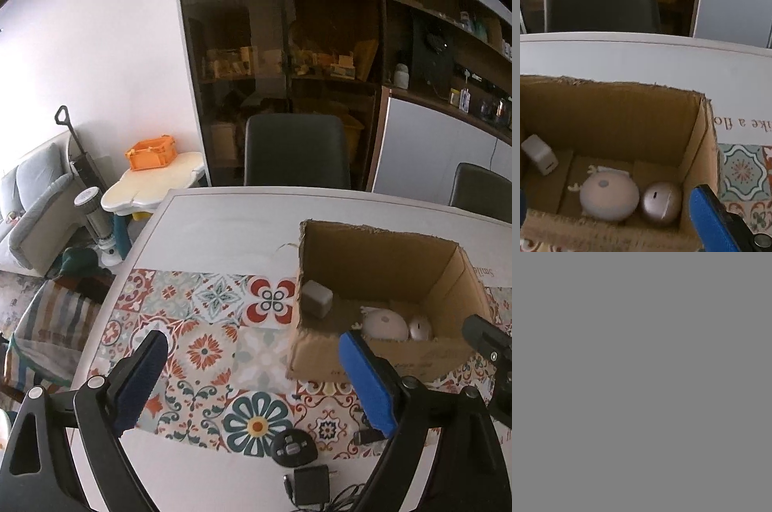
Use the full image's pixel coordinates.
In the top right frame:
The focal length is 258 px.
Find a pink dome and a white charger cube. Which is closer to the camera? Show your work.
Pink dome: at (609, 196), depth ≈ 29.1 cm
White charger cube: at (540, 153), depth ≈ 32.4 cm
Comparison: 29.1 < 32.4
Answer: pink dome
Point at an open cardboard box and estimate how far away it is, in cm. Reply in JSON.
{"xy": [700, 135], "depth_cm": 25.2}
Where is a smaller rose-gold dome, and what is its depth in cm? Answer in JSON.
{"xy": [661, 204], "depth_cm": 29.0}
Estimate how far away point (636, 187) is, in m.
0.307
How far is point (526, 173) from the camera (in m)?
0.355
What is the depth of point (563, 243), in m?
0.263
